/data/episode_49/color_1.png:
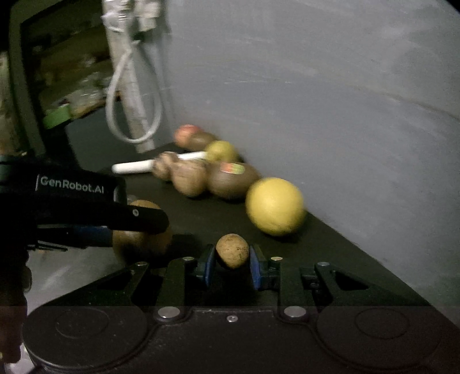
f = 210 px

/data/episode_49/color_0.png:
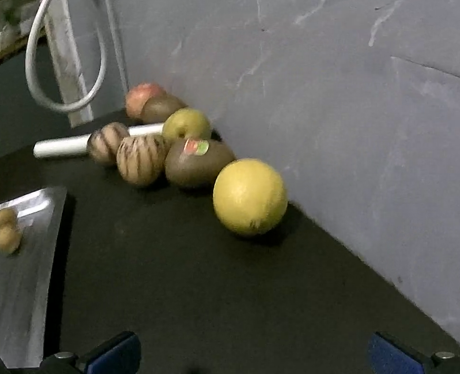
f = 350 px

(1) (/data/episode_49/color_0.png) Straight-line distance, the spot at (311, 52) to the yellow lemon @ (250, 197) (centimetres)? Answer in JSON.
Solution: {"value_cm": 11.1}
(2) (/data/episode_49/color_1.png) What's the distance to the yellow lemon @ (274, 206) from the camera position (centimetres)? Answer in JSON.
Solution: {"value_cm": 19.1}
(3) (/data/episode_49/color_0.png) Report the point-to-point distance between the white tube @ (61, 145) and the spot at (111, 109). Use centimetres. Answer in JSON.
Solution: {"value_cm": 41.4}
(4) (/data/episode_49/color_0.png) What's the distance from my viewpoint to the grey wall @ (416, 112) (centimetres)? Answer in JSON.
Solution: {"value_cm": 17.0}
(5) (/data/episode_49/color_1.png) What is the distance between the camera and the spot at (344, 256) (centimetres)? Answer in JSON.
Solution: {"value_cm": 18.0}
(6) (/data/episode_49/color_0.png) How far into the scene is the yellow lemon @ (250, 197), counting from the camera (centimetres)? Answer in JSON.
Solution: {"value_cm": 25.0}
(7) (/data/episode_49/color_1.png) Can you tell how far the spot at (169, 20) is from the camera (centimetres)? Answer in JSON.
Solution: {"value_cm": 37.9}
